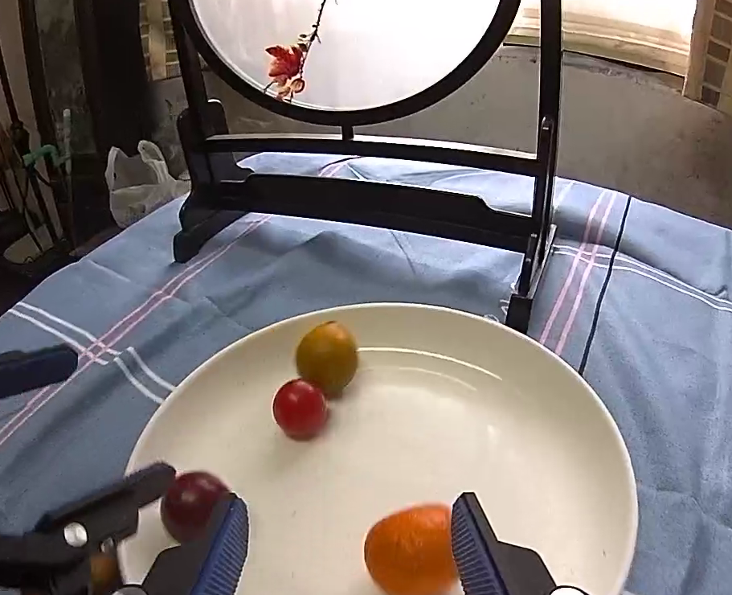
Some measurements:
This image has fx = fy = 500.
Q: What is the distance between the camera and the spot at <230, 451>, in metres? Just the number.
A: 0.265
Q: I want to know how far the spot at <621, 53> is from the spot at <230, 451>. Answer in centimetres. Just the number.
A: 98.5
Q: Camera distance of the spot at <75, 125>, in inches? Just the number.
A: 56.0
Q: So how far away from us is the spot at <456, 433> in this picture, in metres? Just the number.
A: 0.267
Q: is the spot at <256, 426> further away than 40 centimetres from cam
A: No.
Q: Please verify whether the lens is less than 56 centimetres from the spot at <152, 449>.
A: Yes.
